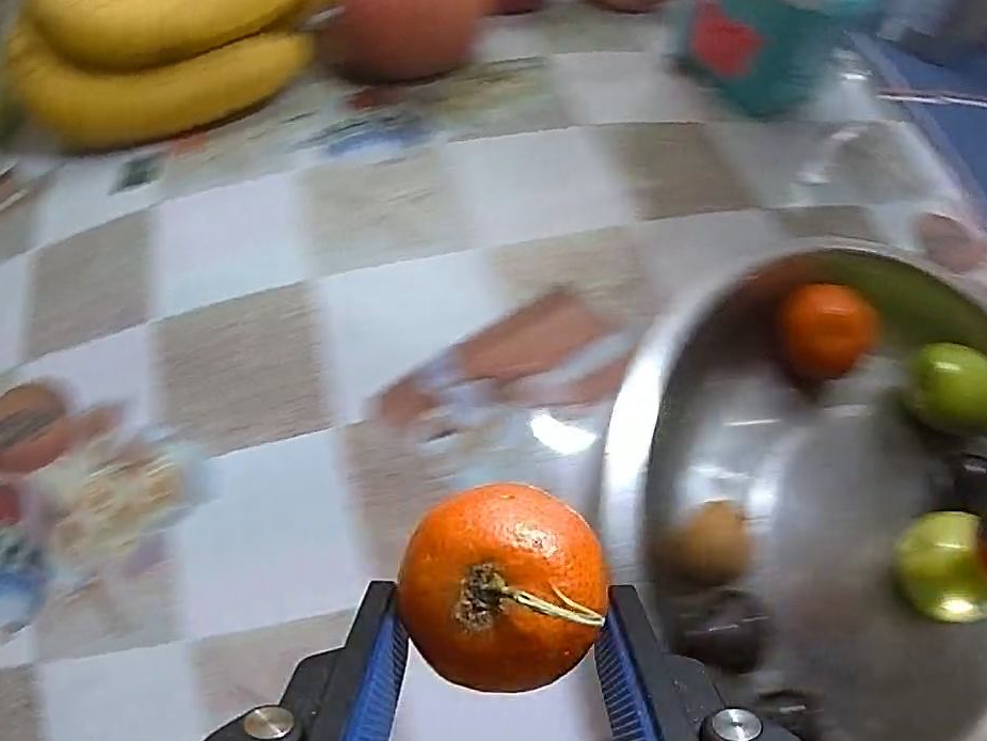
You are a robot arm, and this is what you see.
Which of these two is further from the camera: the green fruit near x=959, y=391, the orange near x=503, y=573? the green fruit
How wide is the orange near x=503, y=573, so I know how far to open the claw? around 3 centimeters
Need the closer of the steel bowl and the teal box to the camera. the steel bowl
